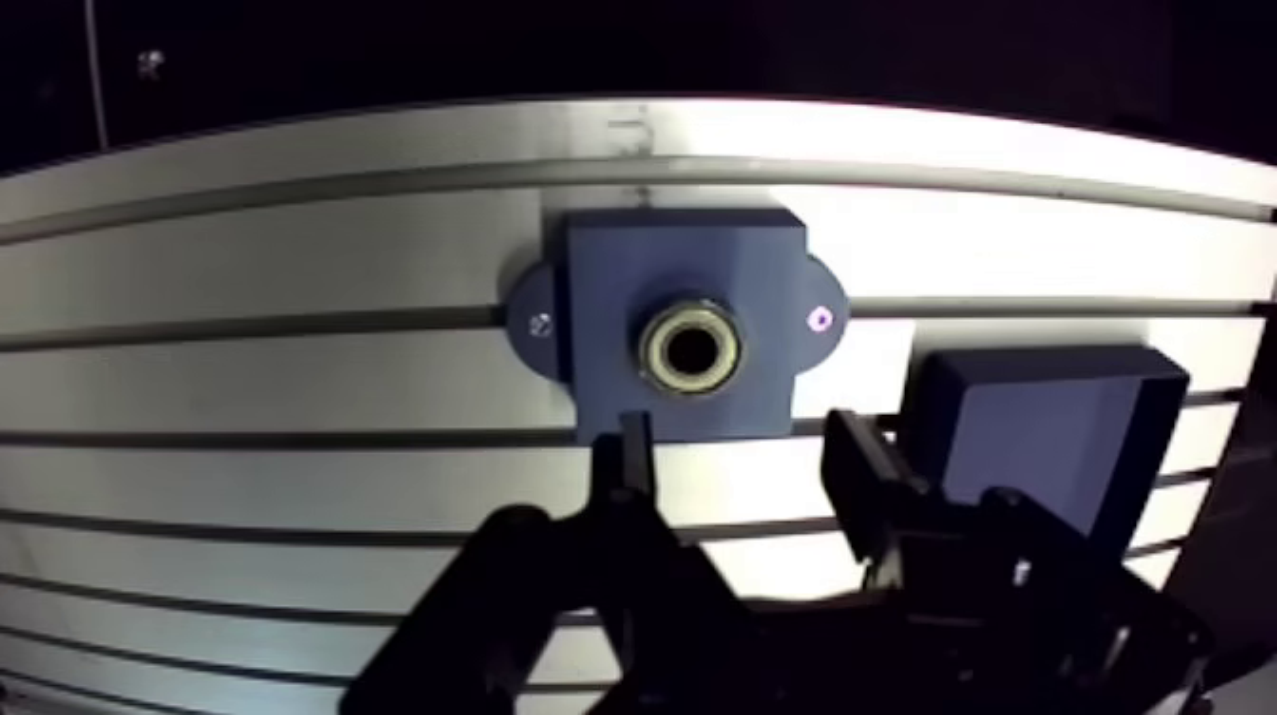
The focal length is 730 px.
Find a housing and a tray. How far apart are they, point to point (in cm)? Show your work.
Housing: at (609, 276), depth ≈ 22.4 cm
Tray: at (1036, 428), depth ≈ 27.7 cm
Difference across the image ≈ 19.3 cm
Depth difference = 27.7 - 22.4 = 5.3 cm
Distance = √(difference across the image² + depth difference²) = √(19.3² + 5.3²) = 20.0 cm
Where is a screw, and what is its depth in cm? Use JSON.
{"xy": [540, 324], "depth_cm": 24.5}
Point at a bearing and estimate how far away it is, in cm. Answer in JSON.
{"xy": [688, 348], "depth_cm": 23.2}
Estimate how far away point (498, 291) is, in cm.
24.9
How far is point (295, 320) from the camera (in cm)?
25.6
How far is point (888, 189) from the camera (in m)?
0.237
